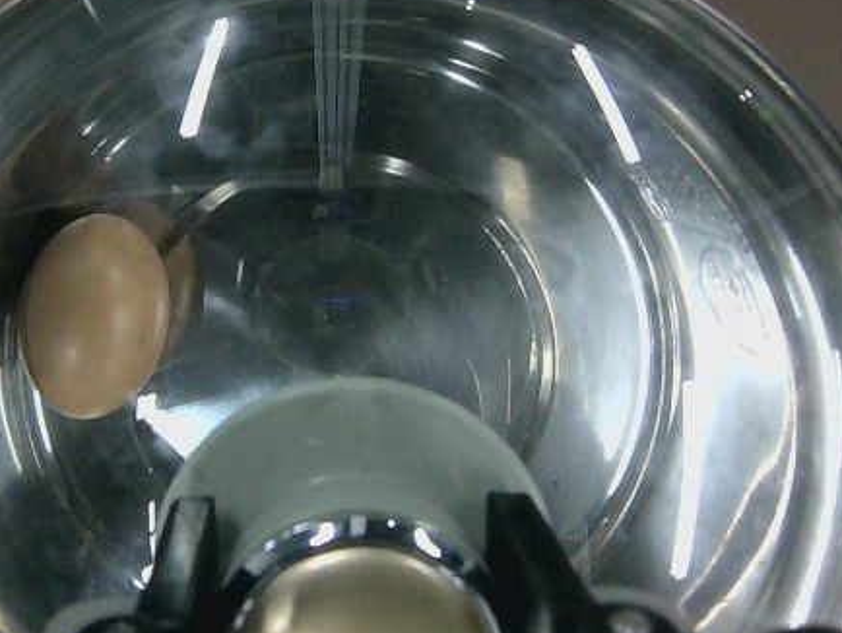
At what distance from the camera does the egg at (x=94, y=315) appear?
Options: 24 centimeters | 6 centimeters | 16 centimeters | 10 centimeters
24 centimeters
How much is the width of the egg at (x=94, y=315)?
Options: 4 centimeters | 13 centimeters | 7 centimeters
4 centimeters
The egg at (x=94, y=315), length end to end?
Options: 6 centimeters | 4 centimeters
6 centimeters
